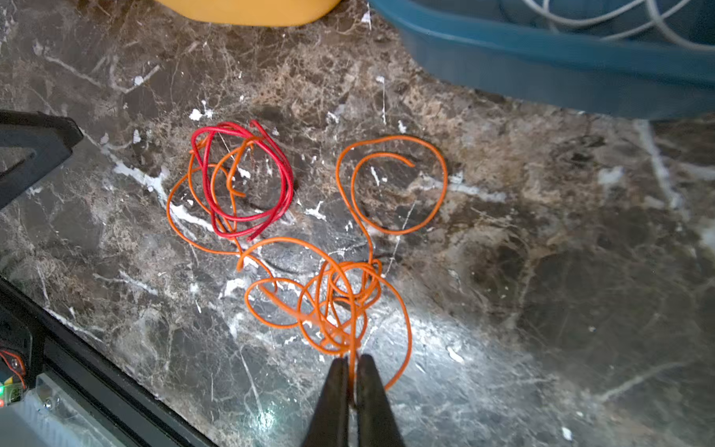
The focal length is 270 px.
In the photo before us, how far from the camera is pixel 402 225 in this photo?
144mm

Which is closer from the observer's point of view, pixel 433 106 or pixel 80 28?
pixel 433 106

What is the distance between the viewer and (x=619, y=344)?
11.8 cm

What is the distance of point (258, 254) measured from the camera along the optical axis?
17.5 centimetres

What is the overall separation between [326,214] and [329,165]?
0.088 feet

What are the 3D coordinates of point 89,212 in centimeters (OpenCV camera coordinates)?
(-23.6, -1.0, 22.9)

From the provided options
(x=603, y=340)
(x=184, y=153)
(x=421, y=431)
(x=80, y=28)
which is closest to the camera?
(x=603, y=340)

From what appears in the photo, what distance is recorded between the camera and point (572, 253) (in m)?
0.12

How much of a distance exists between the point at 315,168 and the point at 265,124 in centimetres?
4.4

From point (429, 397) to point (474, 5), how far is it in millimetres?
185

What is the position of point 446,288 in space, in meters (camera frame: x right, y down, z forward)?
(0.046, 0.031, 0.139)

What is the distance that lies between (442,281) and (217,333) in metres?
0.16

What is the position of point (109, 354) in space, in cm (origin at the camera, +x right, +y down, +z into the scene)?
(-22.4, 11.0, 23.7)

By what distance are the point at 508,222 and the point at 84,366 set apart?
1.233 ft

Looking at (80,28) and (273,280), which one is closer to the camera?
(273,280)

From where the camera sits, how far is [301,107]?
156mm

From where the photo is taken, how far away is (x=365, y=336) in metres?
0.16

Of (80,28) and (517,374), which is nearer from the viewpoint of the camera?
(517,374)

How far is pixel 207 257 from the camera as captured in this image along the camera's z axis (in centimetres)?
19.0

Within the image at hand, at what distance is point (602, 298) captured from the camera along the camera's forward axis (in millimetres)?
119

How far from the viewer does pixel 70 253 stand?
244 mm

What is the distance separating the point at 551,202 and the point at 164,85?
0.25 meters

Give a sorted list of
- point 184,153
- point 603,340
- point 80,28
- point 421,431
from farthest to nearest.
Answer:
point 80,28 → point 184,153 → point 421,431 → point 603,340
